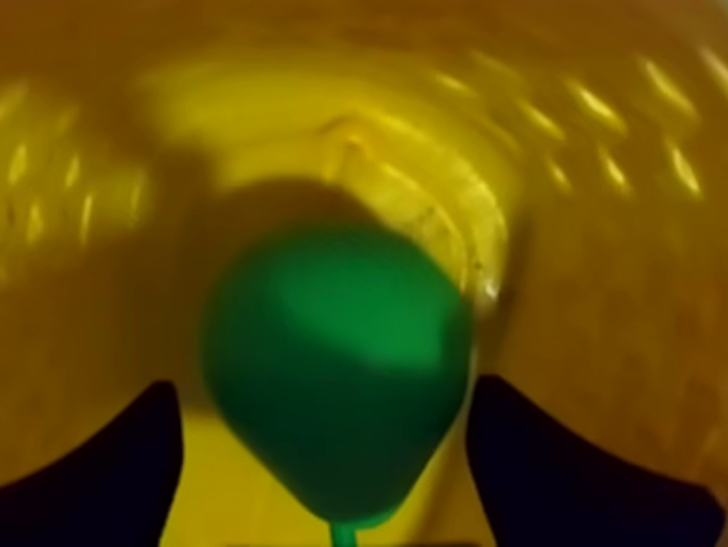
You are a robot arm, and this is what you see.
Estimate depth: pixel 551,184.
15.3 centimetres
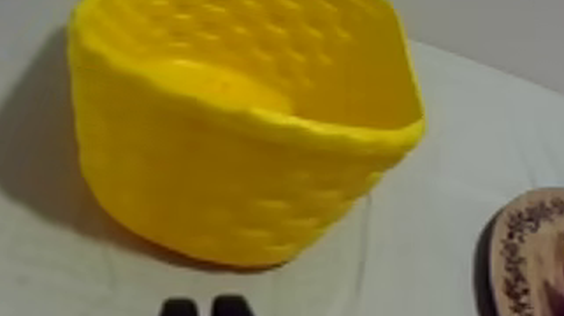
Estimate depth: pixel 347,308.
39.7 centimetres
